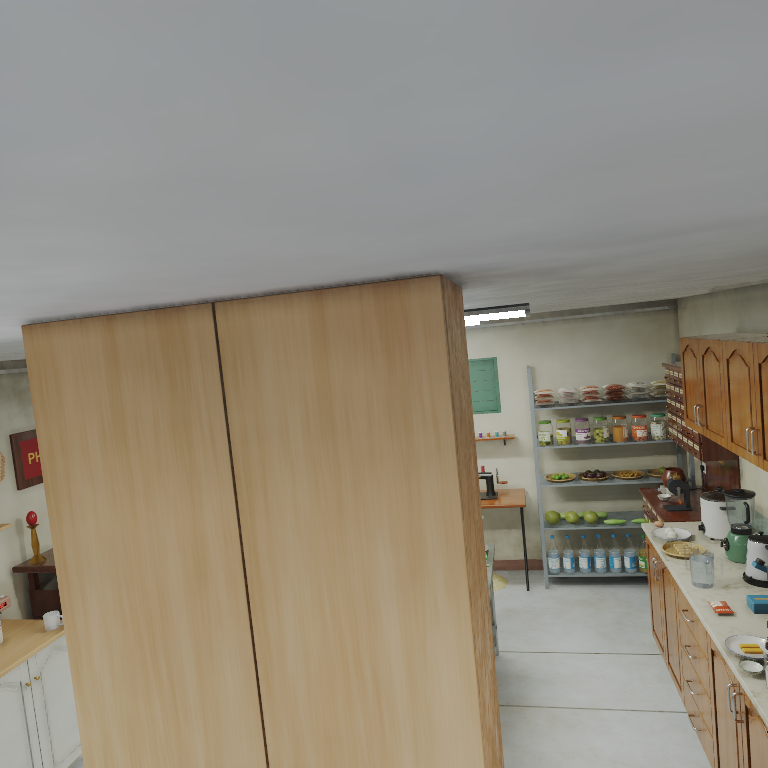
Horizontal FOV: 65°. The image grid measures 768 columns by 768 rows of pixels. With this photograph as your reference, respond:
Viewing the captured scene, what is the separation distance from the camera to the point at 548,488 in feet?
17.460

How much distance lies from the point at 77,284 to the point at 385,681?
0.822 meters

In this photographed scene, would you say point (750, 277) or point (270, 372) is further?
point (750, 277)

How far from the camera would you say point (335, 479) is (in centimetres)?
104.8

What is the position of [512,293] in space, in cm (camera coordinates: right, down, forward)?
(39.0, -27.5, 182.0)

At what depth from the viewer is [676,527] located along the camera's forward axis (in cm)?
378.5

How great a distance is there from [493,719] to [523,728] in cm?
242.4

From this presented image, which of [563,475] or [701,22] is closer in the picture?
[701,22]

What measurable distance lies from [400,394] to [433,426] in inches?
3.03

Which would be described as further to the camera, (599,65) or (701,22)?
(599,65)

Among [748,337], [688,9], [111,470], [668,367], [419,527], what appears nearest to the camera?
[688,9]

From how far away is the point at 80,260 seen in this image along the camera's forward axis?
0.557m

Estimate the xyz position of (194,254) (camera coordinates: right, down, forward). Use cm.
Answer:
(-18.5, -12.6, 58.5)

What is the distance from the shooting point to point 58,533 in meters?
1.182

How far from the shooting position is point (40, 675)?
3.124 metres

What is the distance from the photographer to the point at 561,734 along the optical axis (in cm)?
322.0

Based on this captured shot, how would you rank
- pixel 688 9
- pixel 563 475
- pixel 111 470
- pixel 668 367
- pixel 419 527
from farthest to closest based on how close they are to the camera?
pixel 563 475 → pixel 668 367 → pixel 111 470 → pixel 419 527 → pixel 688 9

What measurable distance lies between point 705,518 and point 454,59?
3926 mm

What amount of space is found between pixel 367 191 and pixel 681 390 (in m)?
4.300

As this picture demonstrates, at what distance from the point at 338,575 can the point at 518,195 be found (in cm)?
79.3

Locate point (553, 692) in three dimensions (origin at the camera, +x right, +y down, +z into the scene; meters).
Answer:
(1.016, 1.849, 3.593)

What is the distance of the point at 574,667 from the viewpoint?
12.566ft

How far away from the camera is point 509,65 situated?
23.2 centimetres
